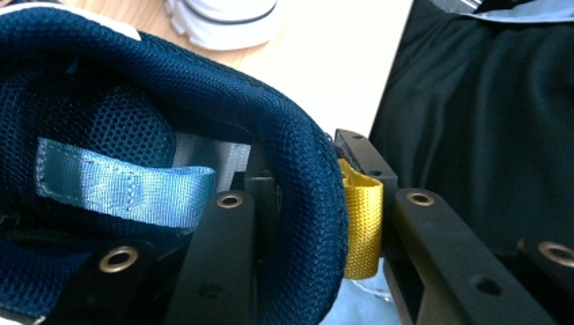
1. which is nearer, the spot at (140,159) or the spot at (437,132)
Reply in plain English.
Between the spot at (140,159) and the spot at (437,132), the one more in the foreground is the spot at (140,159).
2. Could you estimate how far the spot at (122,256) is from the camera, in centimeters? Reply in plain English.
Measured from the camera, the spot at (122,256) is 6 cm away.
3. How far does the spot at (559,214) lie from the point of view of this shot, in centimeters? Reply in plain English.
In camera coordinates, the spot at (559,214) has a depth of 19 cm.
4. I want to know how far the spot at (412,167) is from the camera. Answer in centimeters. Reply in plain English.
Looking through the camera, the spot at (412,167) is about 26 cm away.
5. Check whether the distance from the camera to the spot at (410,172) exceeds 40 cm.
No
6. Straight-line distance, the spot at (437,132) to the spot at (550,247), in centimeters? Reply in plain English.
The spot at (437,132) and the spot at (550,247) are 21 cm apart.
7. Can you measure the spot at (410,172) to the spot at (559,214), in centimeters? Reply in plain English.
The distance from the spot at (410,172) to the spot at (559,214) is 10 cm.
